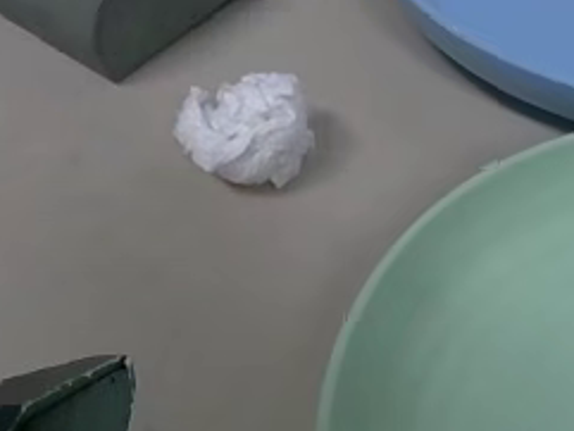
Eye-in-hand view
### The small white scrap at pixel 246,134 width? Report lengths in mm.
35

